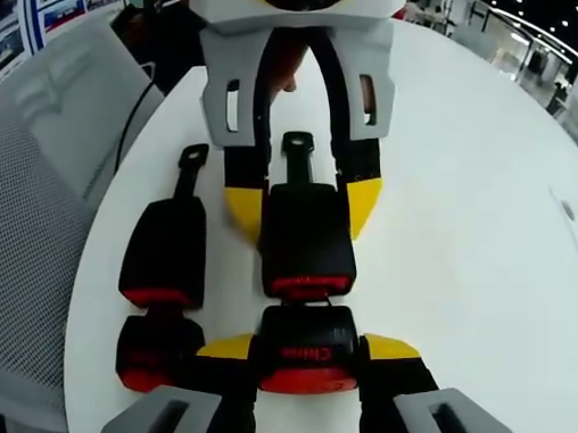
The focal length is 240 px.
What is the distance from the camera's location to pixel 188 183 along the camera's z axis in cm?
18.9

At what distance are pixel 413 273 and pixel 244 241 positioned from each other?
0.408ft

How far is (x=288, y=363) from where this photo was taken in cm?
9.4

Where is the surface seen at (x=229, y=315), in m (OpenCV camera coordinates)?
(-0.038, 0.062, 0.140)

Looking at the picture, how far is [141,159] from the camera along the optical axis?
0.225 m

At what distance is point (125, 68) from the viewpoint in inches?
9.71

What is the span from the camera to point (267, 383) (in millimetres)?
93

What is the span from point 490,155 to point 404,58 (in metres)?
0.358

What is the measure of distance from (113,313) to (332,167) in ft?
0.721

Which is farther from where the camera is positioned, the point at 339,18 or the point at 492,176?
the point at 492,176

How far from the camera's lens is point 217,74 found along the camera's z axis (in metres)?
0.098

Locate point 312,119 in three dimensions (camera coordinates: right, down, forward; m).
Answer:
(0.025, -0.109, 0.256)

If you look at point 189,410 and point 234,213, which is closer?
point 189,410

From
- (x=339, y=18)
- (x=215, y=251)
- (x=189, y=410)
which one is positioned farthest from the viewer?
(x=215, y=251)

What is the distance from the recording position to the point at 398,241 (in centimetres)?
16.9

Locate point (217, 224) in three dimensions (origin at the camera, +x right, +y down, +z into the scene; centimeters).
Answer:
(-5.4, 0.6, 17.8)

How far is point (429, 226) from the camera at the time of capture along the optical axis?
0.176 m

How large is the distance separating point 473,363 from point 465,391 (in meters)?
0.022

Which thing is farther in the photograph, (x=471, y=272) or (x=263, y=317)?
(x=471, y=272)

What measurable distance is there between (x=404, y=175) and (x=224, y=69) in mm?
181

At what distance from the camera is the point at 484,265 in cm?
15.4

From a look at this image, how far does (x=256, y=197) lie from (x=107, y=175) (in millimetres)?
254

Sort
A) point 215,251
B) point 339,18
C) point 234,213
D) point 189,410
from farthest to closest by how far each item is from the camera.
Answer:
point 215,251 > point 234,213 > point 339,18 > point 189,410
